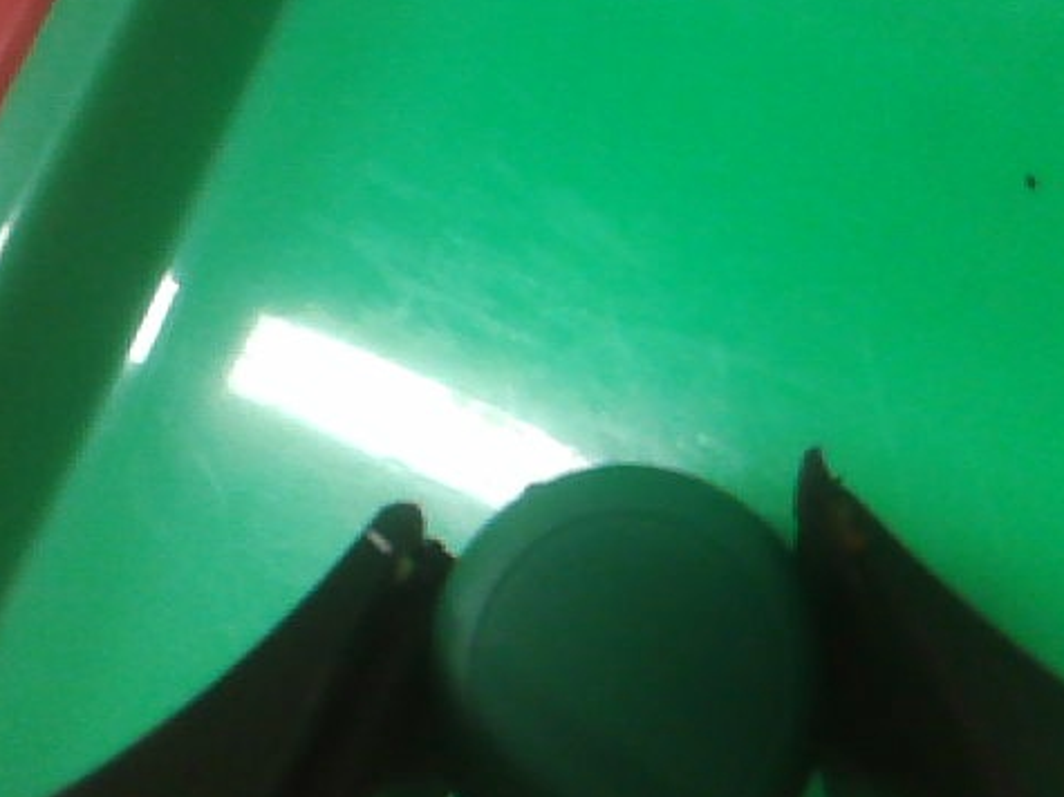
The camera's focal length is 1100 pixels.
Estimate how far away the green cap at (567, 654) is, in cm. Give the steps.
Actual size ≈ 2.9 cm
Opposite edges: (435, 654), (814, 654)
Size in pixels = 814 − 435 = 379 px
Depth = focal length × actual size / size in pixels = 1100 × 2.9 / 379 = 8.4 cm
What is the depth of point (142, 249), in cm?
20.0
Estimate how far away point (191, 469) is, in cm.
19.6
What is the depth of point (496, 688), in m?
0.081
